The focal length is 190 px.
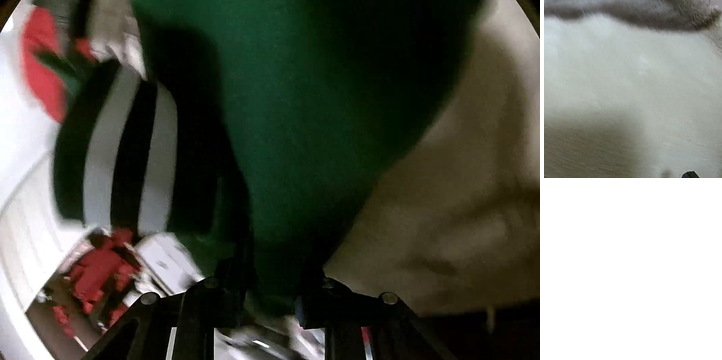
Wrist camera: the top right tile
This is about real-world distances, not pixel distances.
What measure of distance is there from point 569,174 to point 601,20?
131 millimetres

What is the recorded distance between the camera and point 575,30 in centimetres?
16.0

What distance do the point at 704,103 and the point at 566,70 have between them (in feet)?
0.368

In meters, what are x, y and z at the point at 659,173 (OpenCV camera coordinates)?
(0.021, 0.058, 0.127)

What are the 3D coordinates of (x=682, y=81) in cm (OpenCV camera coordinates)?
(4.0, -0.6, 15.0)

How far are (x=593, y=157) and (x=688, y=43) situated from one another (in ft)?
0.400

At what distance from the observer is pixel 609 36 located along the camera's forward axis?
0.159 metres

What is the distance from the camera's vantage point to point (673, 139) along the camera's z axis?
13.6 centimetres

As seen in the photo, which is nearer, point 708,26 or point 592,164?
point 592,164

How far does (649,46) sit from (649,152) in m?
0.083

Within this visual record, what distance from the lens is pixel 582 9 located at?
170 mm

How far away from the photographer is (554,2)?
0.175m

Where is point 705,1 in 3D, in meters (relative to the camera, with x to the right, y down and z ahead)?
(0.082, -0.096, 0.187)

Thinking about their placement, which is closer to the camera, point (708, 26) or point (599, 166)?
point (599, 166)

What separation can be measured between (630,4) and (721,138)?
14.0 centimetres

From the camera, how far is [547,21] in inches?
6.46

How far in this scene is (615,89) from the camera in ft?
0.473

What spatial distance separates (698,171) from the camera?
13.0cm

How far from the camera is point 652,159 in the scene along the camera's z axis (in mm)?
130

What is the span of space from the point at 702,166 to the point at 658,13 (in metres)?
0.135
